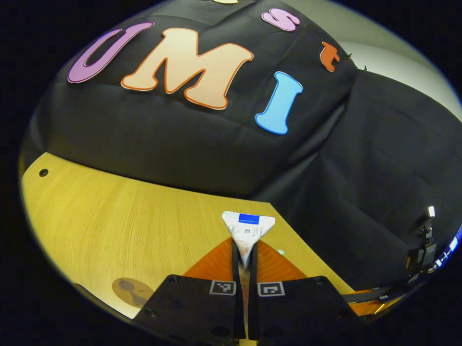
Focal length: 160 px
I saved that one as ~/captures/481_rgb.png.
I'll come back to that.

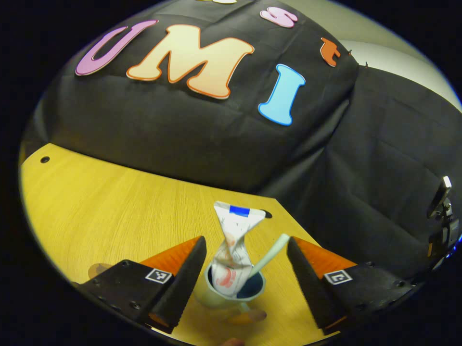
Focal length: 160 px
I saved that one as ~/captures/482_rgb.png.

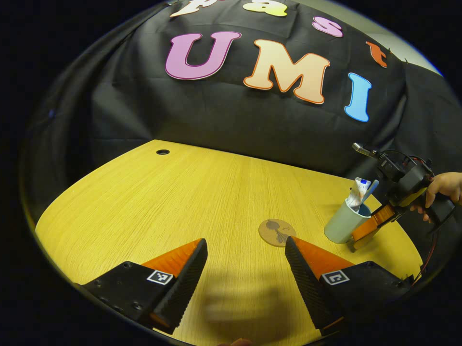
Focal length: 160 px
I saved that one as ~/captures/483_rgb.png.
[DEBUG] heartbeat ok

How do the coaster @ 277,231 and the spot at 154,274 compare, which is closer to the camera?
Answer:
The spot at 154,274
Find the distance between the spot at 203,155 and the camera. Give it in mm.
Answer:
599 millimeters
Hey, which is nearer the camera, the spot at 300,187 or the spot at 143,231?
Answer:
The spot at 143,231
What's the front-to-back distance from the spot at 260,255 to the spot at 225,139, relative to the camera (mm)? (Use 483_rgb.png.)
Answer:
414 millimeters
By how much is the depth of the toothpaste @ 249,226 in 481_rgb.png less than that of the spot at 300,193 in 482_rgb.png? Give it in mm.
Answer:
645 millimeters
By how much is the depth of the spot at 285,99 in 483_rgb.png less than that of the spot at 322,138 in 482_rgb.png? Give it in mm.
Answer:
157 millimeters
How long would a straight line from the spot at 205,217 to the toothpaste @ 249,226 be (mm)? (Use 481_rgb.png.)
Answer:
372 millimeters
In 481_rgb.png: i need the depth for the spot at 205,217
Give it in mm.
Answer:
473 millimeters
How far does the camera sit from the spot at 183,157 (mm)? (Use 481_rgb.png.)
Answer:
529 millimeters
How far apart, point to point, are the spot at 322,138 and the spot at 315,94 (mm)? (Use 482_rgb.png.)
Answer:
274 millimeters
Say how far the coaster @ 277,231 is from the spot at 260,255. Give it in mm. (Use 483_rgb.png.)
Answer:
78 millimeters
